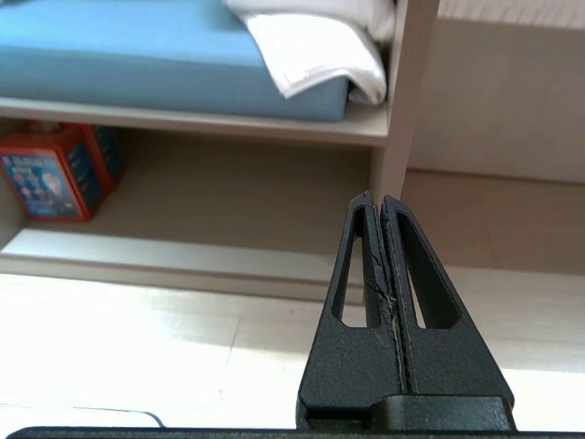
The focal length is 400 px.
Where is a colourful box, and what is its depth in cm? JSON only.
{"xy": [44, 159], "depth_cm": 78.9}
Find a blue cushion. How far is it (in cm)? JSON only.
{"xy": [139, 53], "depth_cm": 56.1}
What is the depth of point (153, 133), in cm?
115.1
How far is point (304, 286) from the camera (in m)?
0.845
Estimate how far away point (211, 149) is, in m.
1.113
